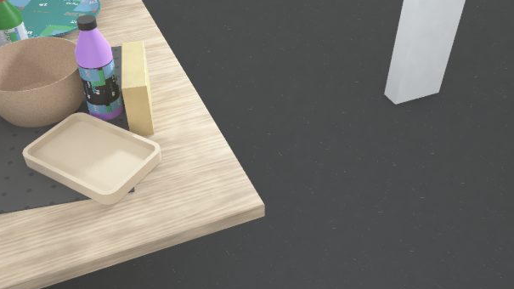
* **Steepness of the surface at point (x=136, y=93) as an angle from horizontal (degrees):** 90
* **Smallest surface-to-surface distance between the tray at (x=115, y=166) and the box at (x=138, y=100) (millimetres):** 9
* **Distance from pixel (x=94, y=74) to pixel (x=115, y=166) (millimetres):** 161
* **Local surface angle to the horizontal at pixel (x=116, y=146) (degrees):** 0
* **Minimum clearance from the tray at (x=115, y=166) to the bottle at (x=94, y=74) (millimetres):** 14
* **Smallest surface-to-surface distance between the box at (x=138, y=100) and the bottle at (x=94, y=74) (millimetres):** 13
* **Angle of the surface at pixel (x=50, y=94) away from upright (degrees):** 3
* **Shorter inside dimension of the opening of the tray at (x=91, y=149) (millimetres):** 117
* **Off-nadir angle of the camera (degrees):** 49
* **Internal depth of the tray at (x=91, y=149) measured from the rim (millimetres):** 14
